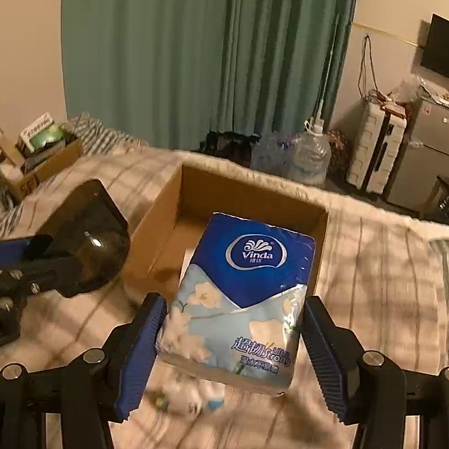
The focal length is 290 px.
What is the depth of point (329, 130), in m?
1.931
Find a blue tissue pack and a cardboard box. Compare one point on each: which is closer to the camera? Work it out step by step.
Blue tissue pack: at (232, 322), depth ~ 9.7 cm
Cardboard box: at (171, 228), depth ~ 44.9 cm
Compare the depths: 9.7 < 44.9
Answer: blue tissue pack
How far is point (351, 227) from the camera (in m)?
0.502
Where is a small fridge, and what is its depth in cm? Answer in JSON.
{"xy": [433, 141], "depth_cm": 151.5}
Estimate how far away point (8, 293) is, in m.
0.103
